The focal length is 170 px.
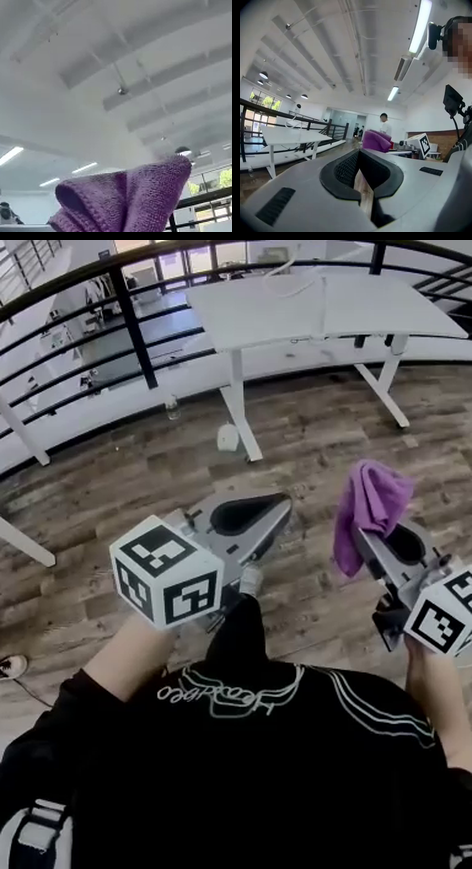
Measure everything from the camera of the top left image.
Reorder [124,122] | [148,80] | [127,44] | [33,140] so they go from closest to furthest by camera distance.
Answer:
[33,140], [127,44], [148,80], [124,122]

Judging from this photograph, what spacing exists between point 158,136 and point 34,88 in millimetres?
5483

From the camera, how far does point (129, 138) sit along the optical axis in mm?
6108

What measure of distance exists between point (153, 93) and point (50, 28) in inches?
131.00

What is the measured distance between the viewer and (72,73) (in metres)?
3.587

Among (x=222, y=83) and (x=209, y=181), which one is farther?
(x=209, y=181)

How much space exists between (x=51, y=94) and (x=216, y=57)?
394.8 cm

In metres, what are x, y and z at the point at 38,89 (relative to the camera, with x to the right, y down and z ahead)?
(-1.365, -0.524, 2.987)

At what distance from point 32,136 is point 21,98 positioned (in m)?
0.632

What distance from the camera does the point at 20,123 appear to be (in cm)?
234.4

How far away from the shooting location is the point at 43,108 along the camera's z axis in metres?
2.944

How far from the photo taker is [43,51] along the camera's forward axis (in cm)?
290.2

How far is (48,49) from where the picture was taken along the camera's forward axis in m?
2.900

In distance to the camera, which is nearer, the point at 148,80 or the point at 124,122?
the point at 148,80

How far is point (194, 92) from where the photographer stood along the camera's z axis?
536.4 centimetres

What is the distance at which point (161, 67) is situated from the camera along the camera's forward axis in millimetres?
4288

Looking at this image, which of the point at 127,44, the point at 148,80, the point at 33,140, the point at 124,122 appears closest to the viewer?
the point at 33,140

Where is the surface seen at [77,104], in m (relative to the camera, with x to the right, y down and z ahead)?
(-0.890, -0.274, 3.980)

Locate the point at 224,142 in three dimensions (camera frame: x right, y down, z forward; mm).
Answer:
(5238, 991, 7264)

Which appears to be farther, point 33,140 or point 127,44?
point 127,44

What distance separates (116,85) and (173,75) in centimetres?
150.3

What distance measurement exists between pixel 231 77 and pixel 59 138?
17.099 feet

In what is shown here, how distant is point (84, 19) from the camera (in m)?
2.666
